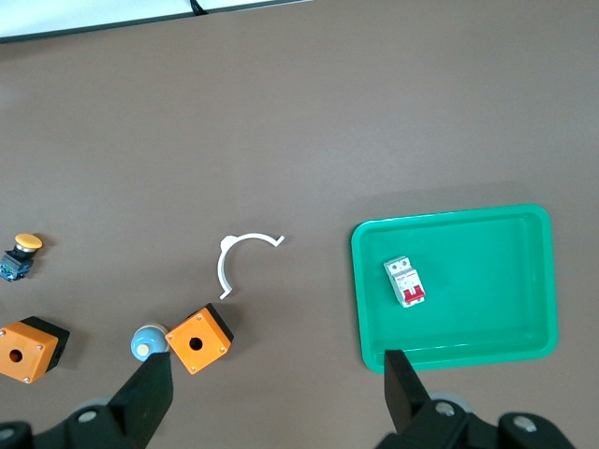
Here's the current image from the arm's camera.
### Where in 3D space is the curved white strip, relative to the camera? Use the camera axes x forward, y right, z up and give the answer in cm.
(63.0, -12.5, -2.6)

